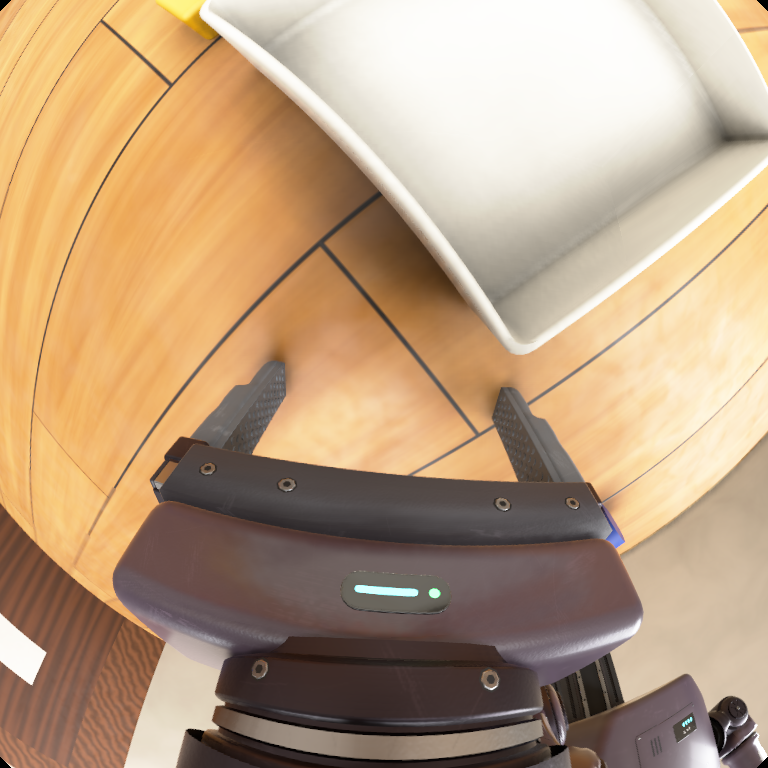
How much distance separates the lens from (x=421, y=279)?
13.8 cm

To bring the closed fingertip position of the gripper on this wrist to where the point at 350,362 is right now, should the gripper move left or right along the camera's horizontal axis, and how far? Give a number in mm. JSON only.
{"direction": "left", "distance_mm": 21}

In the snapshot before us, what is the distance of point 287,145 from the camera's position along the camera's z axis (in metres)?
0.111

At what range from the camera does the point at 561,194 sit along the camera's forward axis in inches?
4.35

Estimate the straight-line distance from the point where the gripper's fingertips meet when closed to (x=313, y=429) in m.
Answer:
0.051

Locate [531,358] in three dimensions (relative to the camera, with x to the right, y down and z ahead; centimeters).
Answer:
(7.5, -1.3, 15.3)

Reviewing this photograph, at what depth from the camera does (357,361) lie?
0.157m

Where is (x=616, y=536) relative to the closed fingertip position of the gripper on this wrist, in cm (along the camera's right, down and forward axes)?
(16.4, 10.7, 0.9)

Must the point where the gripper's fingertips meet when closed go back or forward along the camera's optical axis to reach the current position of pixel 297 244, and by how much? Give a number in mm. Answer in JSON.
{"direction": "back", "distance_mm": 32}

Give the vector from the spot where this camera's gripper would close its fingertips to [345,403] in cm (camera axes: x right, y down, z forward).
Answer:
(-2.4, 0.7, 0.5)

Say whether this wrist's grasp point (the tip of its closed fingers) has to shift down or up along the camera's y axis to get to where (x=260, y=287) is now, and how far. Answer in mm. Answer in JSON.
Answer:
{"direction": "up", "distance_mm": 50}

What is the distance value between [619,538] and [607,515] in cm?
2.1

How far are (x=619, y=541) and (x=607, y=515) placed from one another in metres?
0.024

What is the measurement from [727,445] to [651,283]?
0.727 feet

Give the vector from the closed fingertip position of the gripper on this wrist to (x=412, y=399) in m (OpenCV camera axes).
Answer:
(0.011, 0.004, 0.002)

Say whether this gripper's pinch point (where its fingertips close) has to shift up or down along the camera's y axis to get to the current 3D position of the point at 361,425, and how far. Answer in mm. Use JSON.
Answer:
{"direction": "down", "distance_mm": 19}

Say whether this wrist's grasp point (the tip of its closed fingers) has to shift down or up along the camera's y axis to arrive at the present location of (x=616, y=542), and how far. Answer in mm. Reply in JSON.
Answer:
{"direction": "down", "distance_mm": 113}

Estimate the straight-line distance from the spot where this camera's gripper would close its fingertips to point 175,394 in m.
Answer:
0.134

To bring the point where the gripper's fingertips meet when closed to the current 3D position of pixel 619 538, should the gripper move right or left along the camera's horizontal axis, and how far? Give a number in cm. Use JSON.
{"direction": "right", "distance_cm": 16.7}

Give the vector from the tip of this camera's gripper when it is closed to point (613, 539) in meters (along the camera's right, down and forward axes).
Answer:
(0.163, 0.109, 0.010)
